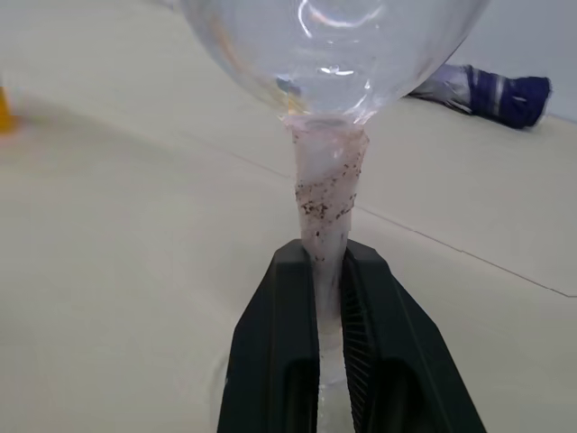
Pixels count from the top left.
**between the spot at pixel (307,149) and the spot at pixel (168,396) which is further from camera**
spot at pixel (168,396)

**between the spot at pixel (193,317) and the spot at pixel (509,125) which is further from camera**
spot at pixel (509,125)

**between the spot at pixel (543,299) and the spot at pixel (370,348) which is further from camera**
spot at pixel (543,299)

